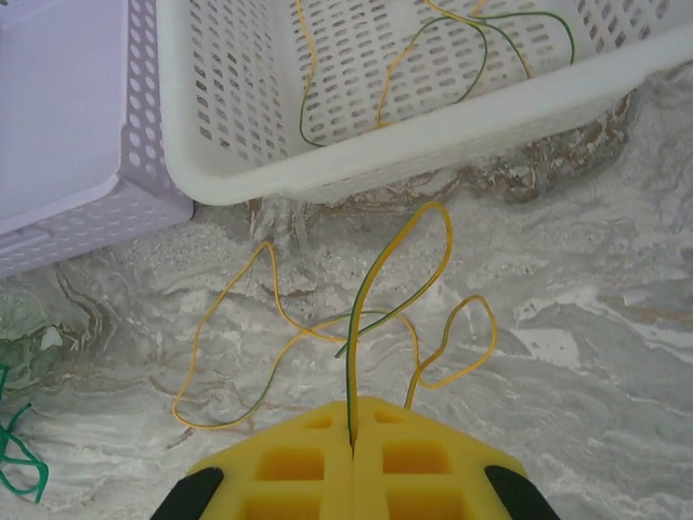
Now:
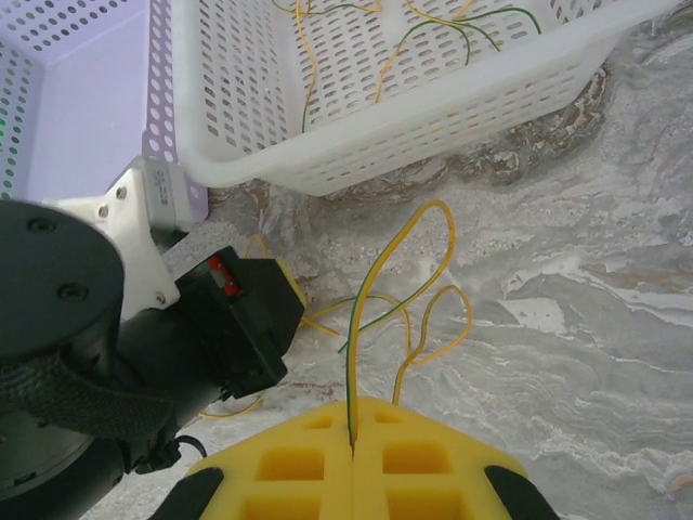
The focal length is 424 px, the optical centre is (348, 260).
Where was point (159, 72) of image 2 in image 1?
[139, 52]
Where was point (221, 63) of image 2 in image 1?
[213, 50]
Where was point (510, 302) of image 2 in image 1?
[522, 332]
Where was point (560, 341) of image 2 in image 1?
[574, 376]
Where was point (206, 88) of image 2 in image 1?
[197, 81]
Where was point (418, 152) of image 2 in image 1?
[431, 164]
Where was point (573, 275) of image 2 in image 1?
[589, 306]
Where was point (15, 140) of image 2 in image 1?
out of view
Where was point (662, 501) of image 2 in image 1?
out of view
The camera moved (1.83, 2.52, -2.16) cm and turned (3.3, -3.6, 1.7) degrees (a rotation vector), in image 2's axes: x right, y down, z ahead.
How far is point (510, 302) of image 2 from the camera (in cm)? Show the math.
In image 1: (522, 332)
Lens distortion: small
With the camera's turn undone = (522, 332) rotated by (-3.3, 3.6, -1.7) degrees = (559, 354)
Shift in y = 354 − 302 = 52 px
Pixels from centre = 354 − 260 = 94 px
Depth = (focal length × move down − pixels from centre × move ahead) / shift = (424 × 2.52 − 94 × (-2.16)) / 52 = (1068.48 − (-203.04)) / 52 = 1271.52 / 52 = 24.5 cm
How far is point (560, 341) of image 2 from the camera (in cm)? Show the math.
In image 1: (574, 376)
Lens distortion: small
With the camera's turn undone = (574, 376) rotated by (-3.3, 3.6, -1.7) degrees = (618, 400)
Shift in y = 400 − 341 = 59 px
Pixels from centre = 400 − 260 = 140 px
Depth = (focal length × move down − pixels from centre × move ahead) / shift = (424 × 2.52 − 140 × (-2.16)) / 59 = (1068.48 − (-302.4)) / 59 = 1370.88 / 59 = 23.2 cm
